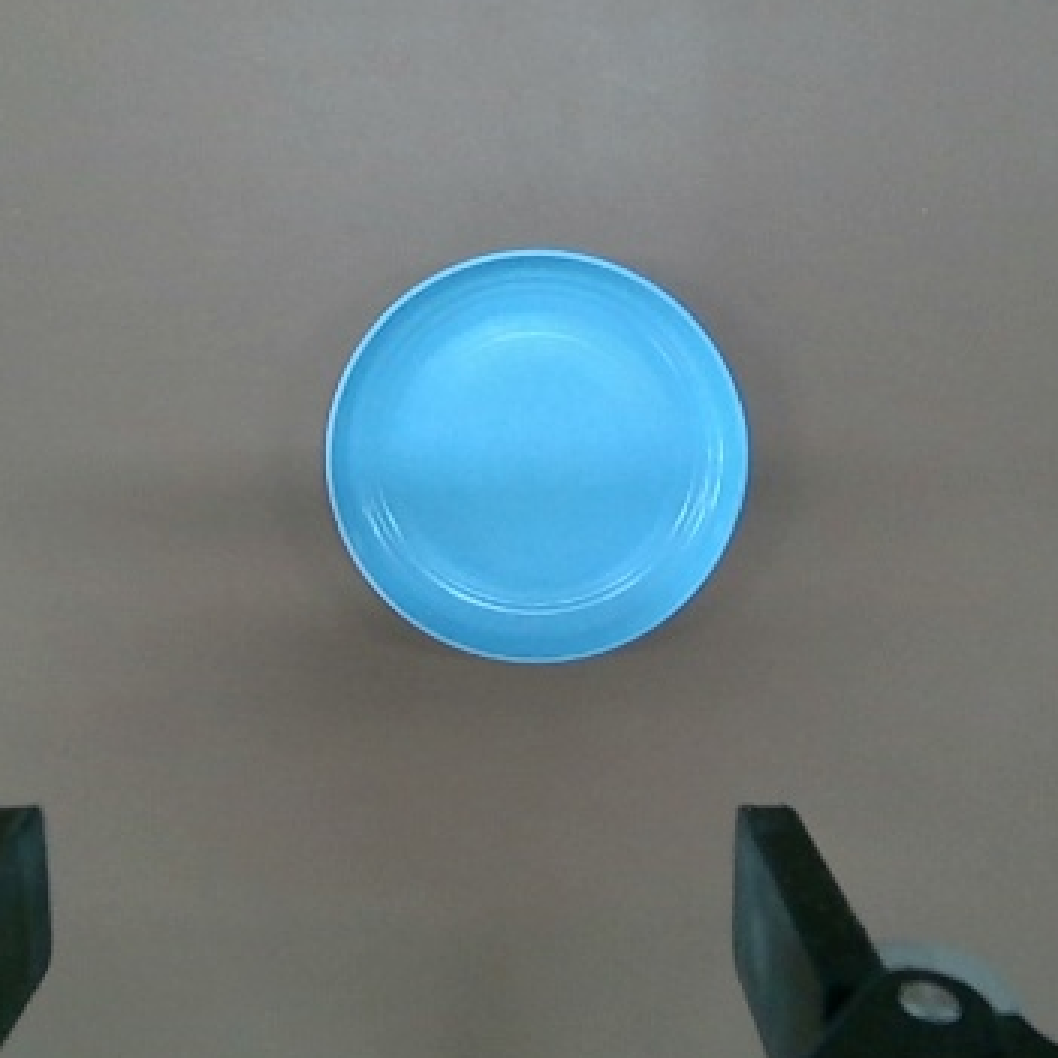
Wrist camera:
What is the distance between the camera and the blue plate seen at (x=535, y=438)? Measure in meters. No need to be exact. 0.56
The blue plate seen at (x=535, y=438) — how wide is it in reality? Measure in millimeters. 197
